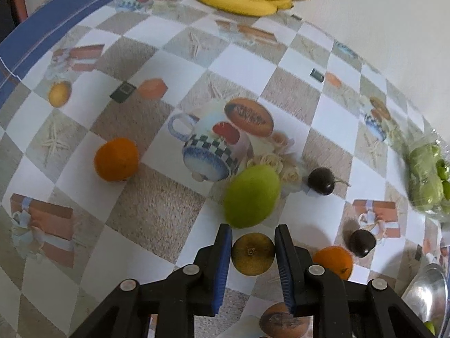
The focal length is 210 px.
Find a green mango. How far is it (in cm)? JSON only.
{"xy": [251, 195], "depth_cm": 14.8}
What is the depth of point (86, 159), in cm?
14.5
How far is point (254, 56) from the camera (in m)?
0.237
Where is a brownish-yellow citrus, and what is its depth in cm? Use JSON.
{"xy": [253, 254], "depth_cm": 11.2}
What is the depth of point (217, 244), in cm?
9.8
